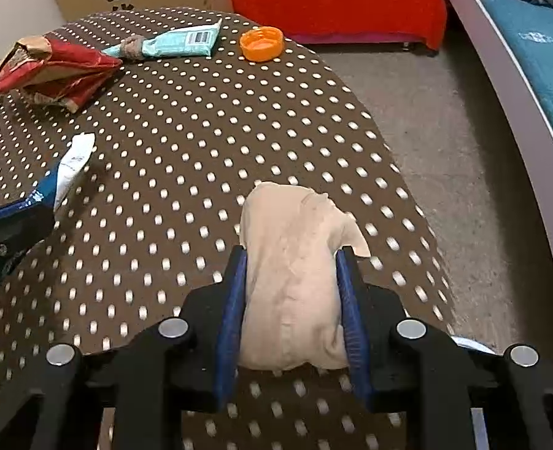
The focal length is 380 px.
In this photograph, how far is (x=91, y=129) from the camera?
9.09 inches

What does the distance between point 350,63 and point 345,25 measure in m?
0.149

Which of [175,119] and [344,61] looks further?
[344,61]

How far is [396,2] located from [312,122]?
119.8 centimetres

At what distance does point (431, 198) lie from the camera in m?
0.963

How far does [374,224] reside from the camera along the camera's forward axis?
0.165m

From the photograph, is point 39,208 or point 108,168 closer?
point 39,208

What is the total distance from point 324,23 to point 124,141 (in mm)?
1228

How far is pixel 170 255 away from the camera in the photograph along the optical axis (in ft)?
0.564

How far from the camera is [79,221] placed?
0.191 metres

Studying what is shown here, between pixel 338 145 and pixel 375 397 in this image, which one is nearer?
pixel 375 397

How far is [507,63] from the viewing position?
693 mm

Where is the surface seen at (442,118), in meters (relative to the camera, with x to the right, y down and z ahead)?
(0.535, -0.330, 1.103)

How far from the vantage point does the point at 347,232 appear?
0.125m

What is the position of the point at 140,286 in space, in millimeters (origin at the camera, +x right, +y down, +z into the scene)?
(-62, 30, 166)

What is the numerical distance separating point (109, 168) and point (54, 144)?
6.4cm

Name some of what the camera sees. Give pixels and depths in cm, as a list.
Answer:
- cap (261,43): 23.6 cm

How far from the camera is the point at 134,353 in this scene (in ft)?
0.232
